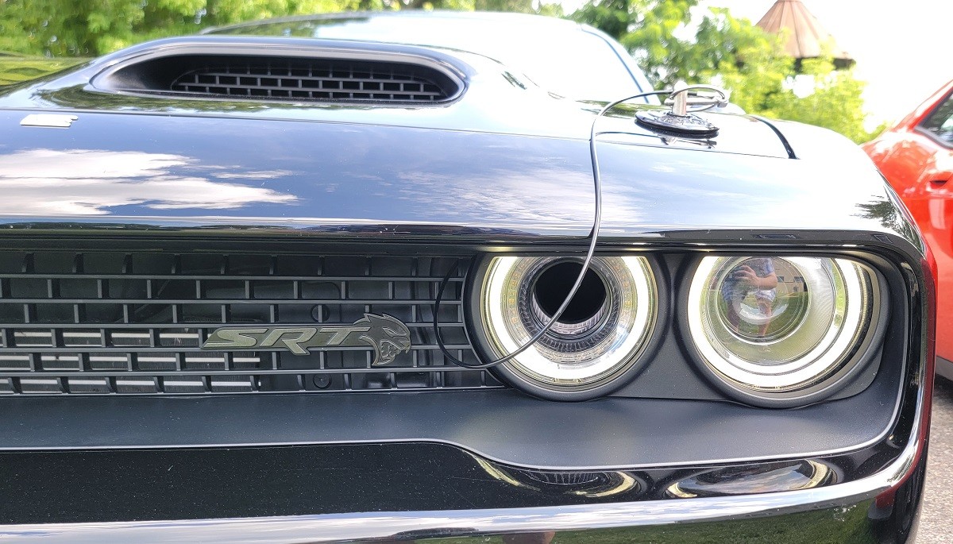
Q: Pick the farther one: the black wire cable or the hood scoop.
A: The hood scoop.
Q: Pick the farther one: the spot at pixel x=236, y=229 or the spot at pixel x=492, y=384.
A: The spot at pixel x=492, y=384.
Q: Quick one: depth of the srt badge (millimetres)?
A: 988 millimeters.
